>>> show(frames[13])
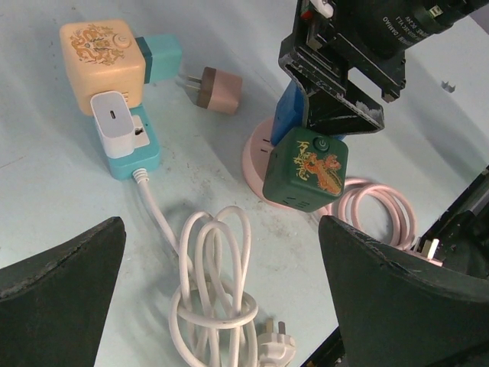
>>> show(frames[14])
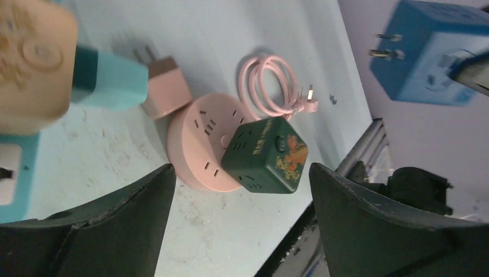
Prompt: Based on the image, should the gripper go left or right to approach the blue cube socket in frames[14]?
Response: Right.

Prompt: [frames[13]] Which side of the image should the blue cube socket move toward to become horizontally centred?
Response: Right.

